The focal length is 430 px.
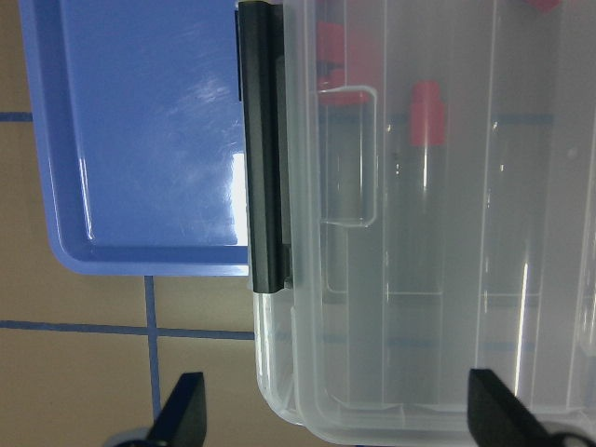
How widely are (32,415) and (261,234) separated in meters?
0.460

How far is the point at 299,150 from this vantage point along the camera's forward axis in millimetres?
269

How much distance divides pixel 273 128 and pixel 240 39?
5.4cm

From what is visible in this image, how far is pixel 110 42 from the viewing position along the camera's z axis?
0.426 metres

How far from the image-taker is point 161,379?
1.649ft

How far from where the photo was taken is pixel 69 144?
0.444 metres

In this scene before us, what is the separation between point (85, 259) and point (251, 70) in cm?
30.7

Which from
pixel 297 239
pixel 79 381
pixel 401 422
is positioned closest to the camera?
pixel 297 239

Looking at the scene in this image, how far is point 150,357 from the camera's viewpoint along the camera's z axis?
0.498m

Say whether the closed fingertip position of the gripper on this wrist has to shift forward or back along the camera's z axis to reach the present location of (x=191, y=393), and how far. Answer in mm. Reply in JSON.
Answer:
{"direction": "back", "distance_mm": 30}

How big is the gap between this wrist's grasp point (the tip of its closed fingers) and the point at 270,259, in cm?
12.6

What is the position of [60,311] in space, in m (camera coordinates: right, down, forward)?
(-0.275, 0.099, 0.495)

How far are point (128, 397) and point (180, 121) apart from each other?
0.328 metres

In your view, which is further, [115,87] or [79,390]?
[79,390]

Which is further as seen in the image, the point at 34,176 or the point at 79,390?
the point at 79,390

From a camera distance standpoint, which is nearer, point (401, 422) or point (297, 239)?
point (297, 239)

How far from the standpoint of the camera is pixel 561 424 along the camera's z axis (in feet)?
1.018

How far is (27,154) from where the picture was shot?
45.9 centimetres

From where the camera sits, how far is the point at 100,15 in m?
0.422

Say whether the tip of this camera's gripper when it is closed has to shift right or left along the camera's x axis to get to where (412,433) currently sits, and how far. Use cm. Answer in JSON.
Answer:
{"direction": "right", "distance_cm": 6.4}

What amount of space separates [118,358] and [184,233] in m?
0.175

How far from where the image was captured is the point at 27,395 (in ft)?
1.716

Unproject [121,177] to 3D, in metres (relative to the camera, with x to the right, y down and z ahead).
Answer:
(-0.188, -0.050, 0.453)

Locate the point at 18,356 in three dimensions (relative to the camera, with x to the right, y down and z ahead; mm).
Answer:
(-336, 156, 512)

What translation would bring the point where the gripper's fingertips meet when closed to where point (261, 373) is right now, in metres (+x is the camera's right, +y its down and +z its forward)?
(-0.040, 0.046, 0.142)

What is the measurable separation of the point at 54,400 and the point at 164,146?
343mm

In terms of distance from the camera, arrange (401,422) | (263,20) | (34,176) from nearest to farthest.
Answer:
(263,20)
(401,422)
(34,176)
